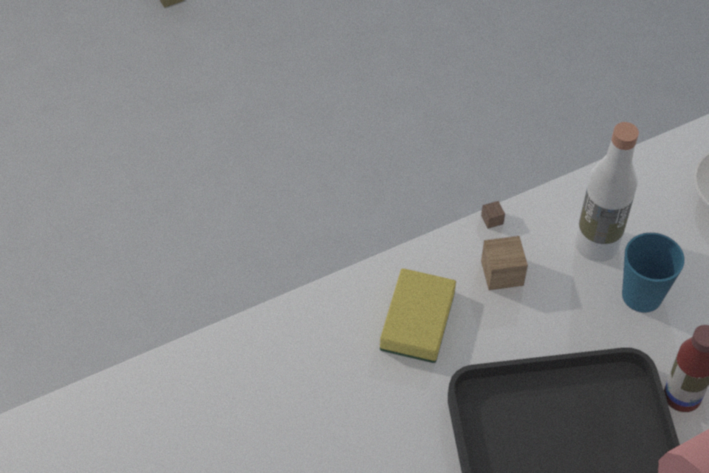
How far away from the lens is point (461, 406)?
177.2cm

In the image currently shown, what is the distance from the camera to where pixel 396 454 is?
5.693 feet

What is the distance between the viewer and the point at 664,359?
1818 millimetres

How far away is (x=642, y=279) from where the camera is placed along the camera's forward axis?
1785mm

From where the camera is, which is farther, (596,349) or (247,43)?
(247,43)

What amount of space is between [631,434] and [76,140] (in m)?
1.496

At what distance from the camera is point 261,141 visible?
2.881 m

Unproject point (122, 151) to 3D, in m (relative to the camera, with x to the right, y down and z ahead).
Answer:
(-0.458, -0.169, 2.862)

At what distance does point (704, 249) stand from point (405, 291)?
1.344ft

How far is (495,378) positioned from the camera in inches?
70.67

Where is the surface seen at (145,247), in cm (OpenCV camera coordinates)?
(-39.5, 2.0, 272.7)

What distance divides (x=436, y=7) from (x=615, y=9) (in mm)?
386

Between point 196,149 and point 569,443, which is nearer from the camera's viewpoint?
point 569,443

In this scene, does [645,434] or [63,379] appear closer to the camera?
[645,434]

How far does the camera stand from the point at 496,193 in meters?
2.814

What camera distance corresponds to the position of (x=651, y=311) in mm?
1858

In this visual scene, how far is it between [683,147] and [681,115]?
947mm
